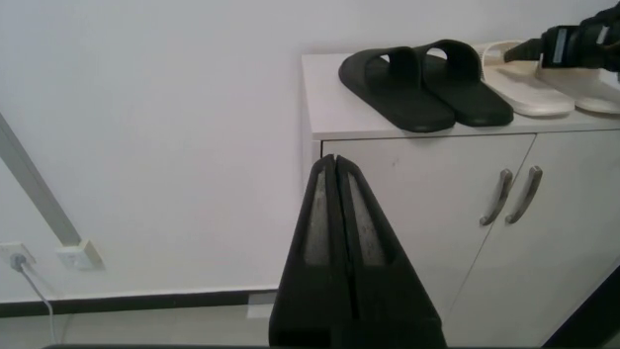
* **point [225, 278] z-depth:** 29 in
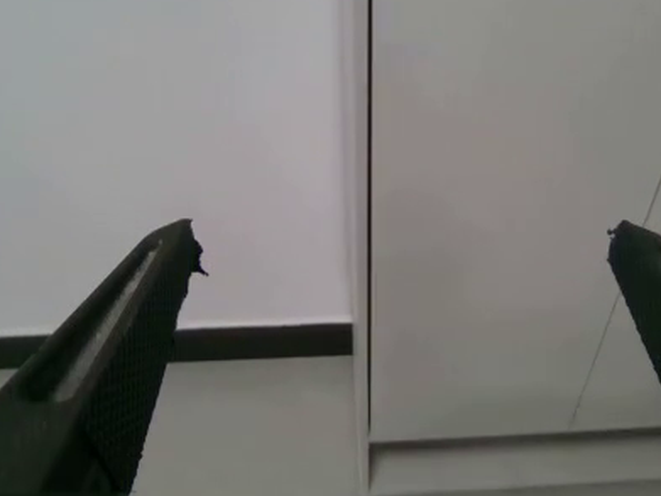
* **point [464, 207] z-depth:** 14 in
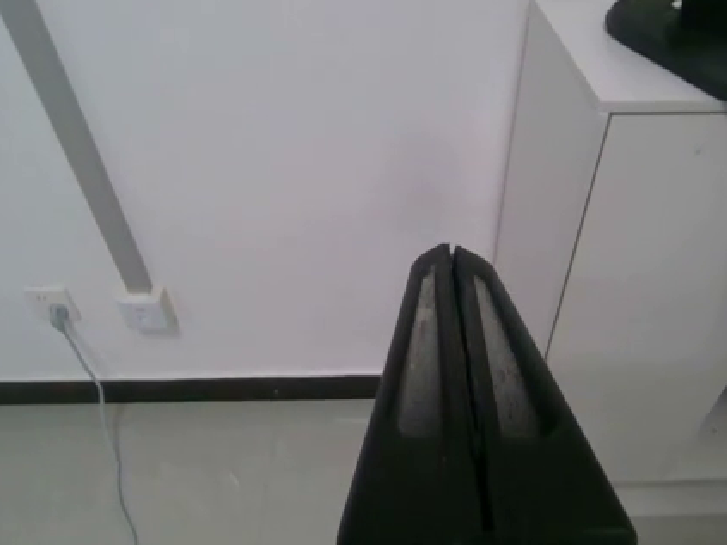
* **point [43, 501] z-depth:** 32 in
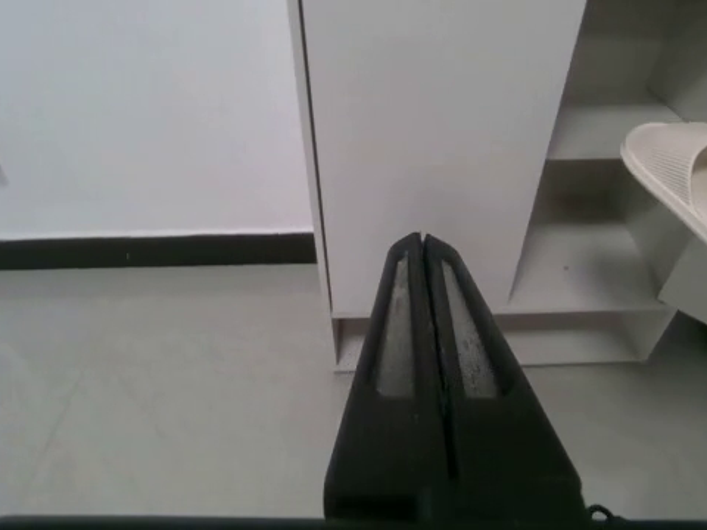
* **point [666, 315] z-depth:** 22 in
